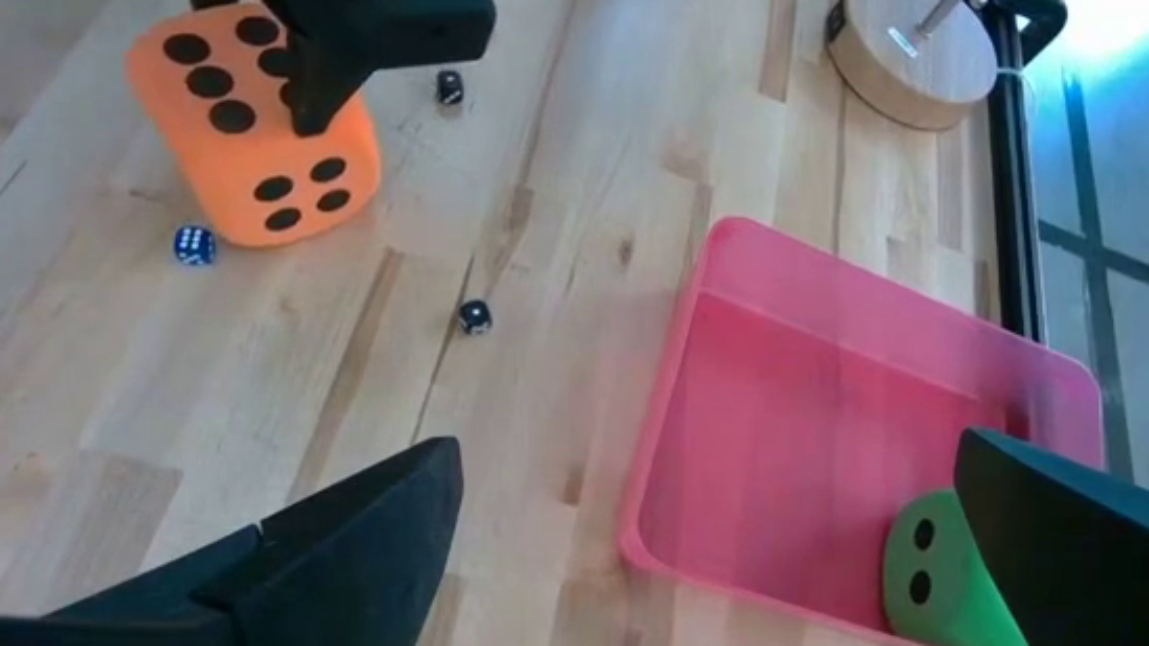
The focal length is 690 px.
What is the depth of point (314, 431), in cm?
32.3
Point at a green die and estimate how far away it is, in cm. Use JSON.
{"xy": [945, 603], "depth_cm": 33.0}
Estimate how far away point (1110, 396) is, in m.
1.734
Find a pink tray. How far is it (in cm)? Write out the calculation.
Position in the image: (828, 379)
Opposite edges: (822, 622), (922, 296)
Size in the image = √((922 - 822)² + (622 - 296)²) = 341 px
Actual size ≈ 18.9 cm
Distance from the camera = focal length · actual size / size in the image = 690 · 18.9 / 341 = 38.2 cm
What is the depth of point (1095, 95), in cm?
223.7
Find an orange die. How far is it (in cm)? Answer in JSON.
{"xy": [280, 182], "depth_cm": 31.1}
